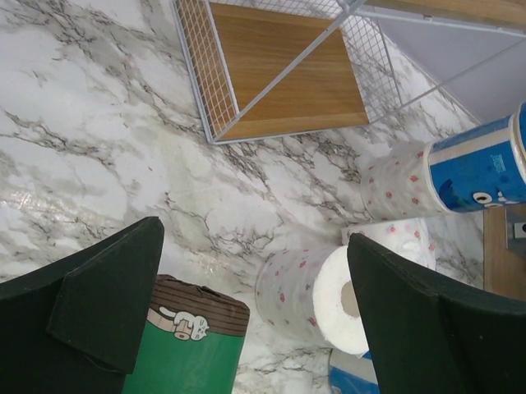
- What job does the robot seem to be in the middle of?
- It seems to be tidying or sorting rolls and other items near a rack.
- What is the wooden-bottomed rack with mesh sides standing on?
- It is standing on a white marble-patterned surface with grey veins.
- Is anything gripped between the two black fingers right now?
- No, nothing appears to be gripped.
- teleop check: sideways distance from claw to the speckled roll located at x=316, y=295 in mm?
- Right: 55 millimetres.
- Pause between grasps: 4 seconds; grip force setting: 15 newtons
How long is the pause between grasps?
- 4 seconds
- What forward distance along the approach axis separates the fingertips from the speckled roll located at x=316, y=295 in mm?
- 45 millimetres.
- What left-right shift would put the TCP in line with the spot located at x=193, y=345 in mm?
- Left: 49 millimetres.
